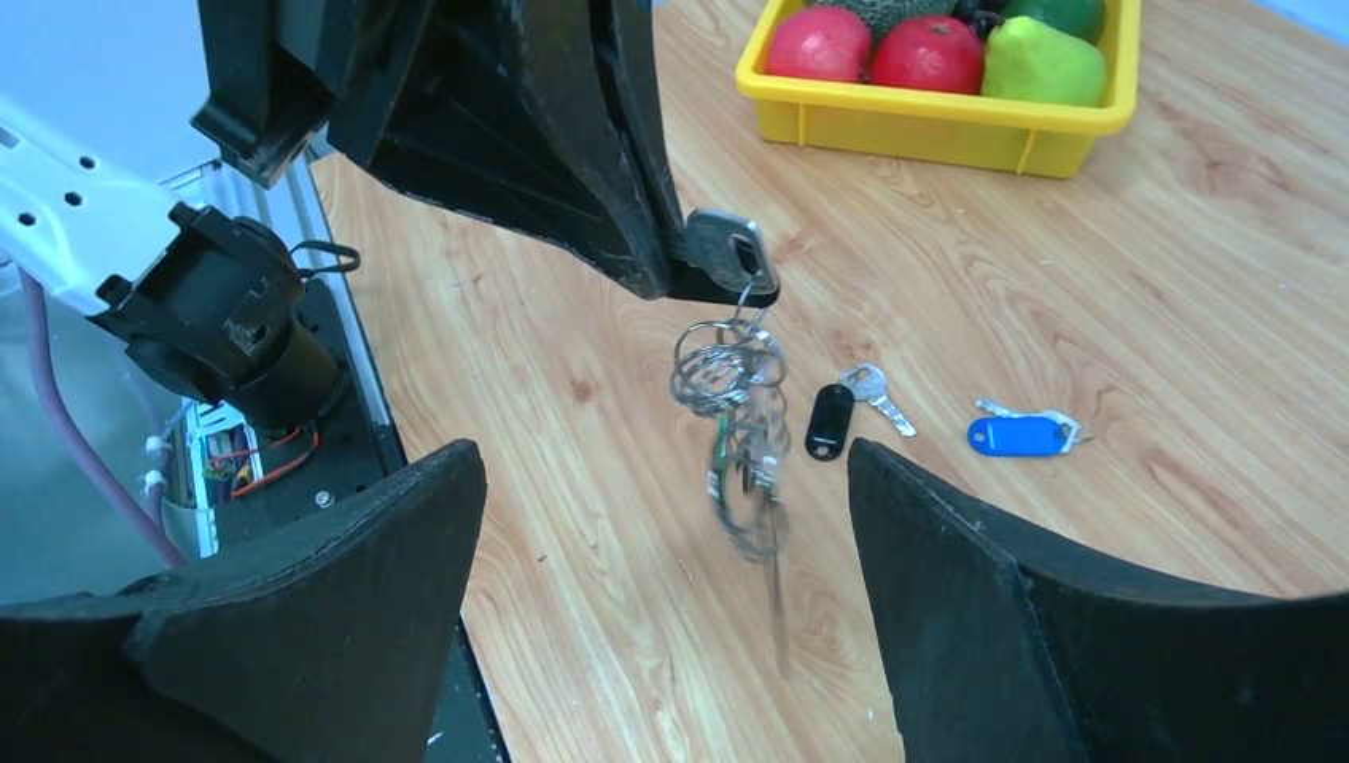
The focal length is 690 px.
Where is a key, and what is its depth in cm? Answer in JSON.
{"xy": [864, 380], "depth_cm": 40.1}
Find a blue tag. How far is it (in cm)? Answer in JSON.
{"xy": [1028, 436], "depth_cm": 36.4}
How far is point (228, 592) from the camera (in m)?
0.069
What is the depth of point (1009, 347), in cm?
40.0
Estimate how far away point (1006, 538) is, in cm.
8.9
